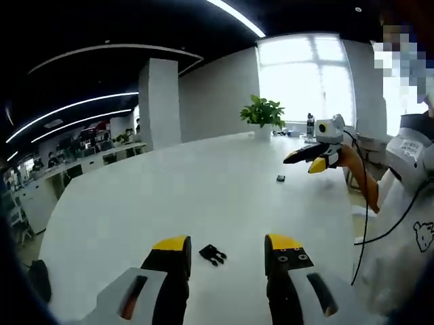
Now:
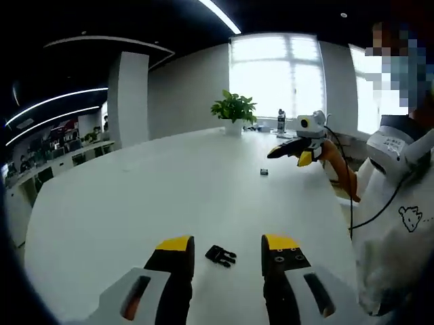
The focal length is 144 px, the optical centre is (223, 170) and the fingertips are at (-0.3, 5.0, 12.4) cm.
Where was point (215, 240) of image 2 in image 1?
[216, 241]
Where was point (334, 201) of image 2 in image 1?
[347, 210]
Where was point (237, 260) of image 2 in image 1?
[227, 260]
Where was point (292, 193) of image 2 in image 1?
[307, 201]
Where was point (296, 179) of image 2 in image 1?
[312, 187]
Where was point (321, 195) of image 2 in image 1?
[335, 204]
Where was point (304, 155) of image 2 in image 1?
[317, 161]
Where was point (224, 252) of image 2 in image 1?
[217, 252]
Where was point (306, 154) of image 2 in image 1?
[319, 161]
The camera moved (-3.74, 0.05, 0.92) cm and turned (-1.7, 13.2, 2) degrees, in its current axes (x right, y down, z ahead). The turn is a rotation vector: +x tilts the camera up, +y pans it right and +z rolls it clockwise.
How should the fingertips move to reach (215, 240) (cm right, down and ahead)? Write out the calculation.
Match in image 1: (216, 241)
Lens distortion: small
Corrected for the turn = (216, 241) rotated by (1.7, -13.2, -2) degrees = (185, 239)
Disparity in x = 185 − 215 = -30 px
Pixels from centre = 185 − 223 = -38 px
Depth = (focal length × move right − pixels from centre × move ahead) / disparity = (144 × (-3.74) − (-38) × 0.92) / (-30) = (-538.56 − (-34.96)) / (-30) = -503.6 / (-30) = 16.8 cm
Right of the camera ≈ -1.0 cm
Down from the camera ≈ 8.9 cm
Offset = (right, down, depth) − fingertips = (-1.0, 8.9, 16.8) − (-0.3, 5.0, 12.4) = (-0.7, 3.9, 4.4) cm
Between the fingers? no
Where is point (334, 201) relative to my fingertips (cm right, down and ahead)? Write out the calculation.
Match in image 1: (347, 210)
Lens distortion: too large to triangulate
Estimated depth ≈ 21.5 cm
Right of the camera ≈ 21.7 cm
Down from the camera ≈ 6.0 cm
Offset = (right, down, depth) − fingertips = (21.7, 6.0, 21.5) − (-0.3, 5.0, 12.4) = (22.0, 1.0, 9.1) cm
Between the fingers? no
